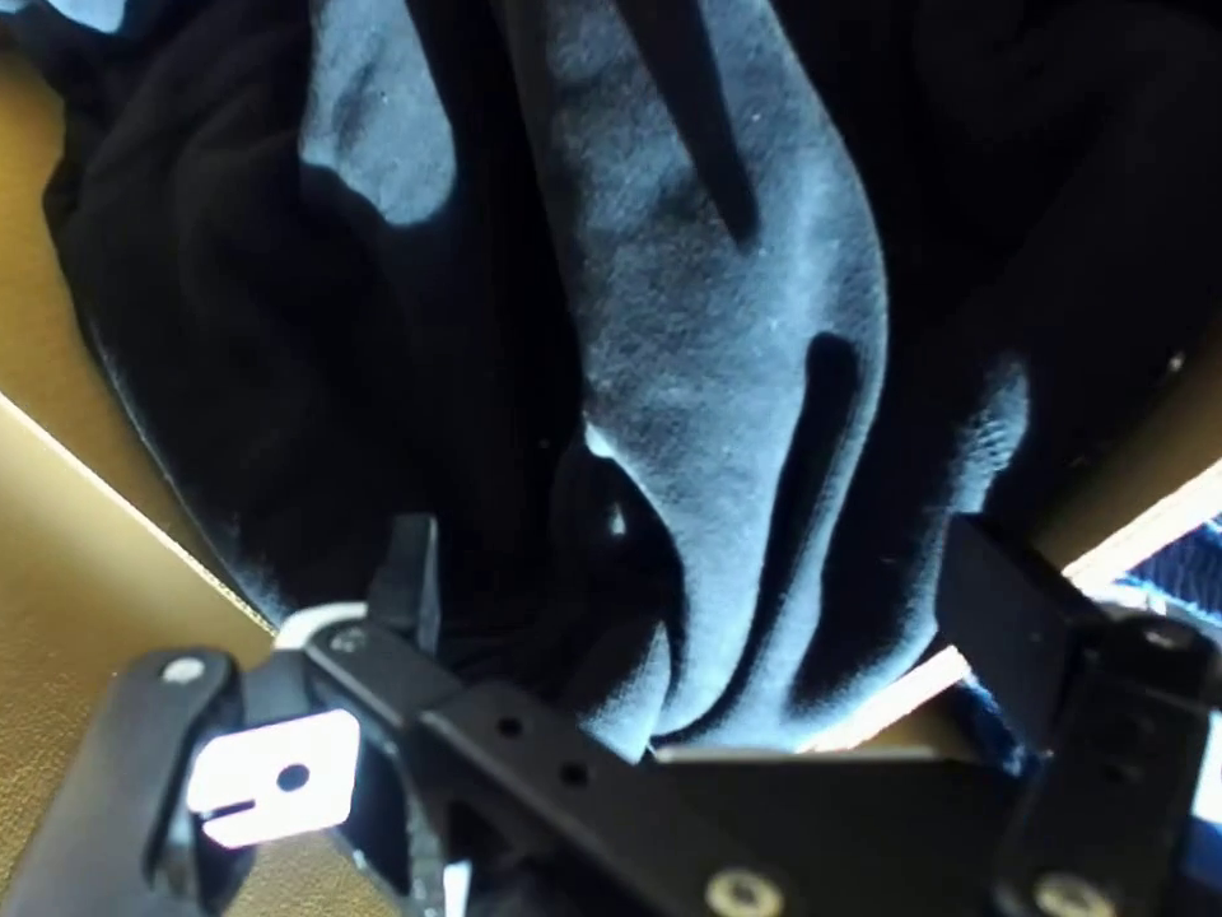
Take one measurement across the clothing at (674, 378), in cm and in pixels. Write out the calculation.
Actual size ≈ 27.5 cm
Endpoints: (107, 378), (1161, 378)
Size in the image = 1161 − 107 = 1054 px
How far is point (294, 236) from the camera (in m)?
0.27
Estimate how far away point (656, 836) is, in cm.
7.4
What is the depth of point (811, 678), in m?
0.20
